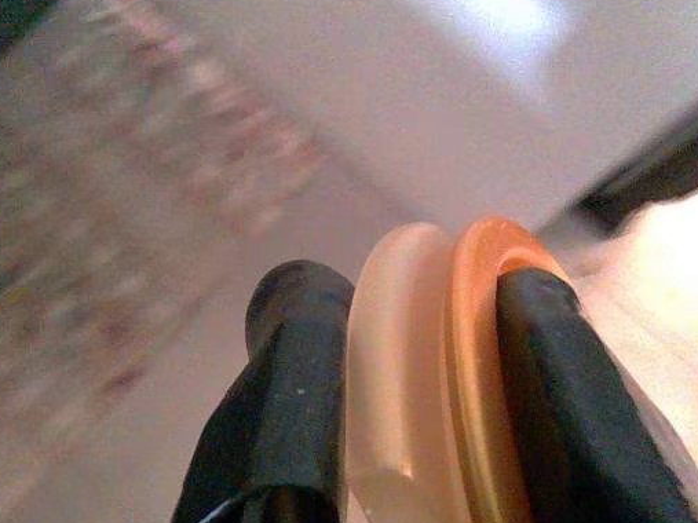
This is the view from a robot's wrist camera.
Quick one: the point at 658,187 or the point at 175,314, which is farther out from the camera?
(A) the point at 175,314
(B) the point at 658,187
Answer: A
What's the z-distance of the point at 472,515 from the camera?
(A) 5.1 inches
(B) 10.5 inches
(C) 2.5 inches
Answer: C
How far does the camera sit from the point at 640,269?
(A) 8.7 inches
(B) 25.3 inches
(C) 43.2 inches
(D) 14.9 inches
Answer: B
Which is the more faraway one, the point at 287,163 or the point at 544,403?
(A) the point at 544,403
(B) the point at 287,163
Answer: B
